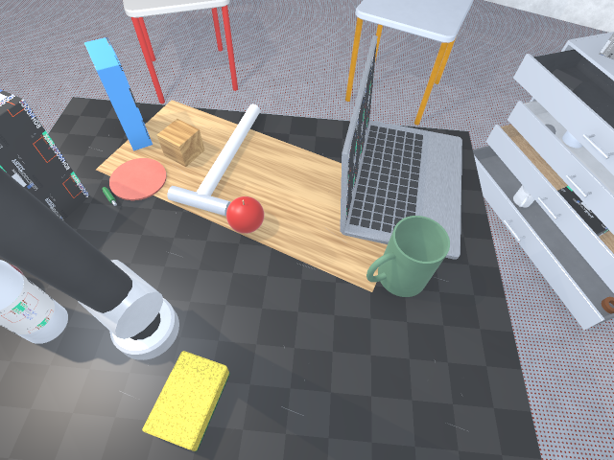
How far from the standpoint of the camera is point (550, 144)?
4.801 feet

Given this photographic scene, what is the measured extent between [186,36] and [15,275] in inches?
87.80

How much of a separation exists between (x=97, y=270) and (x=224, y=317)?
0.780 feet

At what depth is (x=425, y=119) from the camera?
1966mm

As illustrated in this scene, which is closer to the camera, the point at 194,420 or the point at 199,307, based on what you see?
the point at 194,420

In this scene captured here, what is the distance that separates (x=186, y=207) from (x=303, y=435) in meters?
0.42

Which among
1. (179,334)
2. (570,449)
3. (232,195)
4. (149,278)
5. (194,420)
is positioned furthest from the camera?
(570,449)

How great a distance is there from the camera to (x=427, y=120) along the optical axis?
1962 millimetres

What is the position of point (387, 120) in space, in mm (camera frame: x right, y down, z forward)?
(407, -558, 1950)

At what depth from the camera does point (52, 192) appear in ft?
2.04

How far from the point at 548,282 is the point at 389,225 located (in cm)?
111.5

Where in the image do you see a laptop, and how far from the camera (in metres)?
[397,173], 0.738 metres

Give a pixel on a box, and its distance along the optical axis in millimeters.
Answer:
(119,92), 659 millimeters

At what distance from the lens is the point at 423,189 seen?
2.363ft

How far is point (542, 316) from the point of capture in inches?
54.64

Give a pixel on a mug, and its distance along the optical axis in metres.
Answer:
(416, 245), 0.617 metres

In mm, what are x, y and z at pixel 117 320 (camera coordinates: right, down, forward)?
(-210, 100, 425)

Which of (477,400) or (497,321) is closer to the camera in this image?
(477,400)

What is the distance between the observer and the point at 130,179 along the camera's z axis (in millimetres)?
715

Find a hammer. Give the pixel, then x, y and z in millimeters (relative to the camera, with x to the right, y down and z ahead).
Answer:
(217,171), at (-166, -109, 709)

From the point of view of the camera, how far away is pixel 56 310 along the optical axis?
539mm
